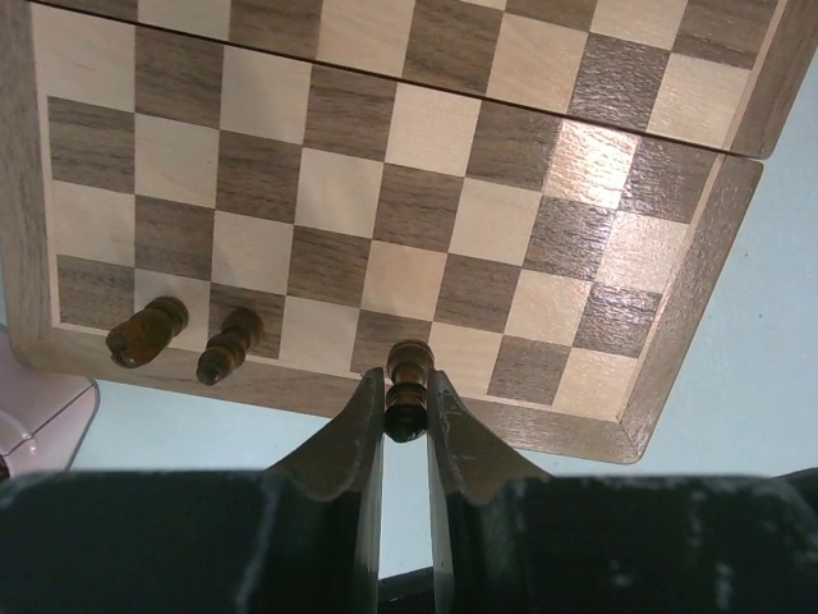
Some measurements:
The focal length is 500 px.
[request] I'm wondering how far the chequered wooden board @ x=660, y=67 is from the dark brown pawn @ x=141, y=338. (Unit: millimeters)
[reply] Around 208 mm, point to point.
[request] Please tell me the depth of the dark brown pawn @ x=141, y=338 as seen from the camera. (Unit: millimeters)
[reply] That's 176 mm.
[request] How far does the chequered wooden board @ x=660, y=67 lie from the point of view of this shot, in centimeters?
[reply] 18 cm, roughly.
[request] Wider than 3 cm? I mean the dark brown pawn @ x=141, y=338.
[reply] No
